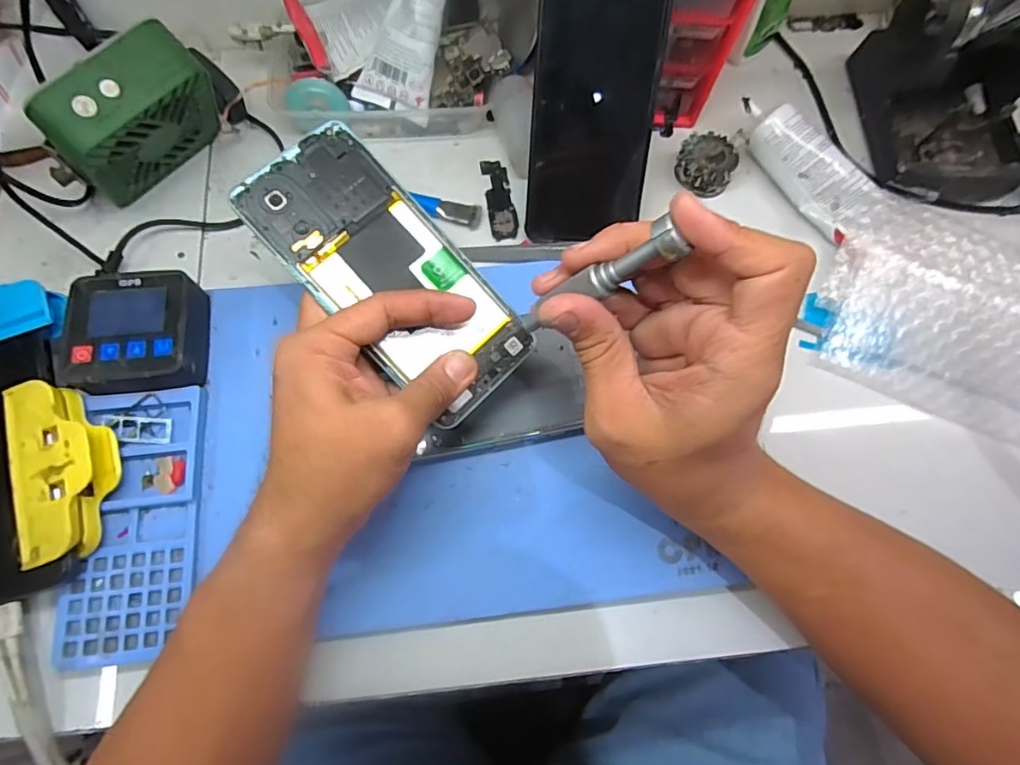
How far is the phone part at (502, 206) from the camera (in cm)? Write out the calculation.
Edge pixels: (494, 160), (507, 240)
Actual span: about 6.0 cm
Span in pixels = sqrt((507 - 494)^2 + (240 - 160)^2) = 81 px
Focal length: about 550 px
Distance = focal length * actual span / span in pixels = 550 * 6.0 / 81 = 40.7 cm
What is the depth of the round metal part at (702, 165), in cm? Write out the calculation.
Edge pixels: (706, 132), (706, 198)
Actual span: about 4.9 cm
Span in pixels = 198 - 132 = 66 px
Distance = focal length * actual span / span in pixels = 550 * 4.9 / 66 = 40.8 cm
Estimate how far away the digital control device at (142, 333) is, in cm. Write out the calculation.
Edge pixels: (55, 349), (209, 349)
Actual span: about 9.4 cm
Span in pixels = 209 - 55 = 154 px
Distance = focal length * actual span / span in pixels = 550 * 9.4 / 154 = 33.6 cm
